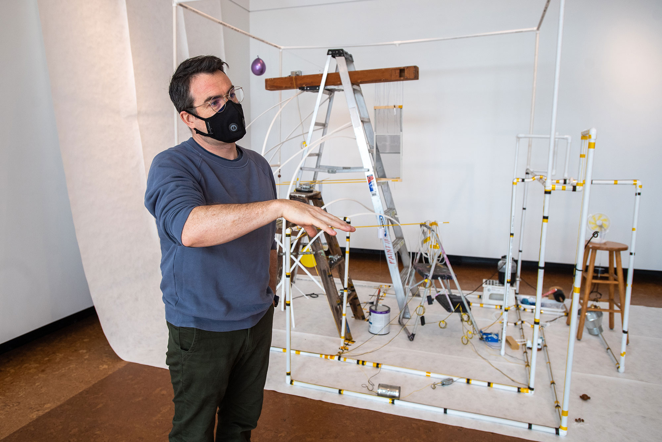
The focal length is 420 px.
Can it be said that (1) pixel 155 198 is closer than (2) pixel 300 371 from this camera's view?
Yes

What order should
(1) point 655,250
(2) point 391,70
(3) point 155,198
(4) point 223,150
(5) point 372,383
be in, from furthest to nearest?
1. (1) point 655,250
2. (2) point 391,70
3. (5) point 372,383
4. (4) point 223,150
5. (3) point 155,198

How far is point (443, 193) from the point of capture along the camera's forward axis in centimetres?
527

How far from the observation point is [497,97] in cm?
488

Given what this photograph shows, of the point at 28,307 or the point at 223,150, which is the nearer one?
the point at 223,150

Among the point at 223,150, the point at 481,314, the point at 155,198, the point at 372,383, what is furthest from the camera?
the point at 481,314

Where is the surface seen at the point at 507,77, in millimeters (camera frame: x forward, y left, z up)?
(4812, -2022, 1645)

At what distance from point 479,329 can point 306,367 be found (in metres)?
1.48

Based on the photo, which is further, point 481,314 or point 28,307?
point 481,314

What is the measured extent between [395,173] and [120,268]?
233 centimetres

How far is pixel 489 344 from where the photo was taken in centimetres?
314

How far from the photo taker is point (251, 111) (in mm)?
5934

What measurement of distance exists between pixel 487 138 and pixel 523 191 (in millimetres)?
750

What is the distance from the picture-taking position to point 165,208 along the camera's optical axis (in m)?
1.04

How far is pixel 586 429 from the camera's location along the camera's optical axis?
86.4 inches

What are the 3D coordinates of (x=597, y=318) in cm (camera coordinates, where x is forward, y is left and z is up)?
(329, -209, -77)

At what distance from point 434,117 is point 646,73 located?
87.2 inches

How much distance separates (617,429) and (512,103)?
3652 mm

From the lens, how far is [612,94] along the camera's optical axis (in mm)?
4551

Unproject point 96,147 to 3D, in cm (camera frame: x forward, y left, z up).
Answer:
(301, 168, 53)

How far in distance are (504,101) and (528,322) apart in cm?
262

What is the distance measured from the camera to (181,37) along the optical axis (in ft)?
11.5

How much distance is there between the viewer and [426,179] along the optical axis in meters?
5.30
